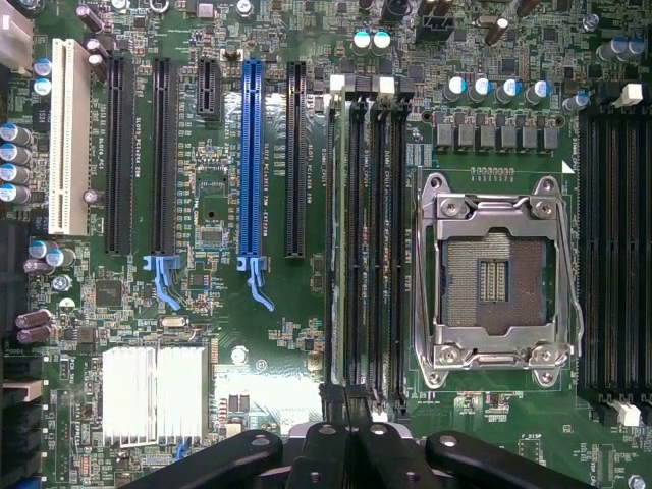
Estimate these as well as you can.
sensor-to-silver heatsink at (x=154, y=393) distance (cm) = 18.0
sensor-to-ram at (x=341, y=234) distance (cm) = 18.8
sensor-to-socket at (x=495, y=270) distance (cm) = 19.4
sensor-to-point (x=88, y=78) distance (cm) = 18.5
sensor-to-point (x=604, y=301) distance (cm) = 19.6
